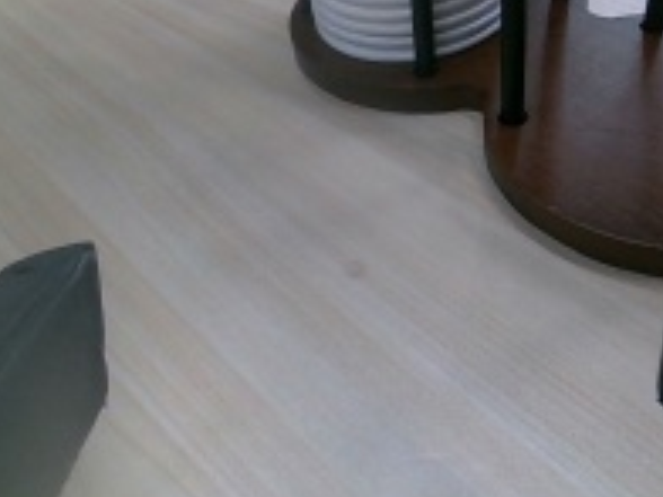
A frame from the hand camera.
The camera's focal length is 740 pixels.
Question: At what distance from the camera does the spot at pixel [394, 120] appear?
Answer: Approximately 0.241 metres

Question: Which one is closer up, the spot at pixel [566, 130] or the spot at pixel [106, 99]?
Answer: The spot at pixel [566, 130]

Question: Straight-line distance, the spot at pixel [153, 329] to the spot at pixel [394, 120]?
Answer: Approximately 0.104 metres

